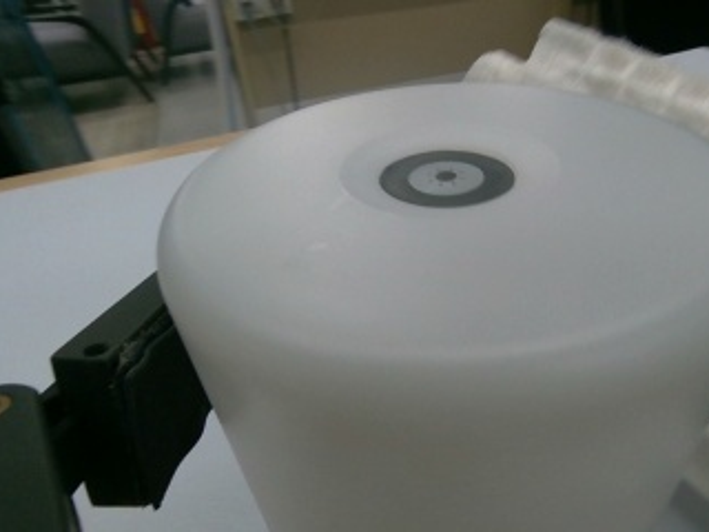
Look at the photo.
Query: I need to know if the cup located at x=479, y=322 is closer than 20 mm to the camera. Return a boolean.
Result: False
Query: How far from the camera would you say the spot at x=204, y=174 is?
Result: 75 mm.
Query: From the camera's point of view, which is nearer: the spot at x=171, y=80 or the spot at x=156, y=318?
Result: The spot at x=156, y=318.
